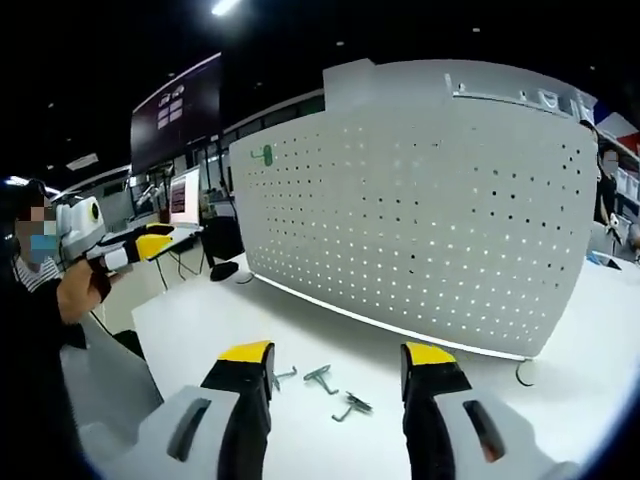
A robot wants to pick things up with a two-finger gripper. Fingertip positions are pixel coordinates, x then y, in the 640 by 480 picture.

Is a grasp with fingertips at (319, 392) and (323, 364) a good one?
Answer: Yes

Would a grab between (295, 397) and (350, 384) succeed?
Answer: No

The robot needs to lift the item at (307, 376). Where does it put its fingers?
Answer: [[292, 383], [343, 370]]

